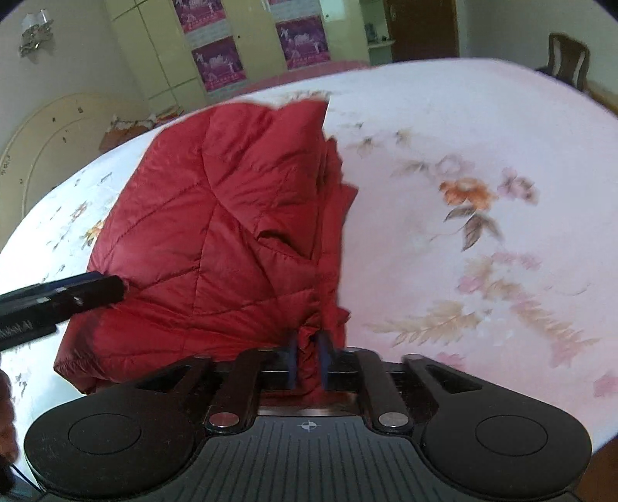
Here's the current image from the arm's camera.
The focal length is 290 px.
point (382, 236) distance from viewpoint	8.9 in.
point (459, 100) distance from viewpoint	16.3 in.
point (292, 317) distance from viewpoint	5.4 in.
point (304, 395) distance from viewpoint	4.5 in.
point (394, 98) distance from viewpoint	18.0 in.
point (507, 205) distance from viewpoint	8.8 in.
